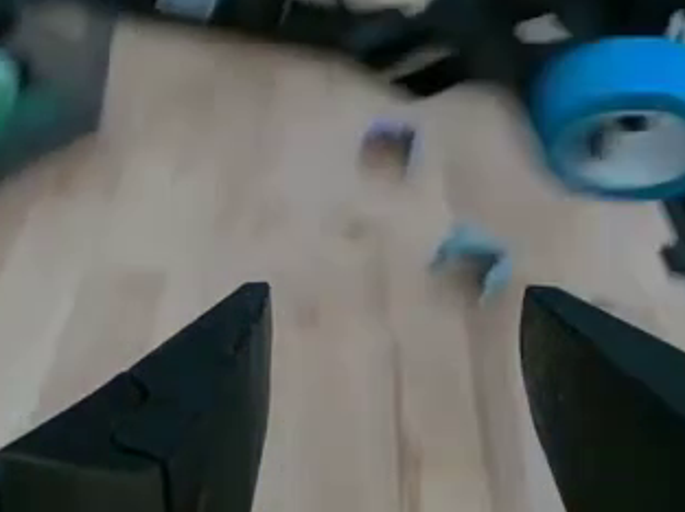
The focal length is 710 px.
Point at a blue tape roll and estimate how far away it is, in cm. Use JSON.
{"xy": [633, 95], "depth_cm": 23.0}
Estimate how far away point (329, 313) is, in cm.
43.2
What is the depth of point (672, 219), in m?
0.567
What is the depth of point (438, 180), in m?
0.546
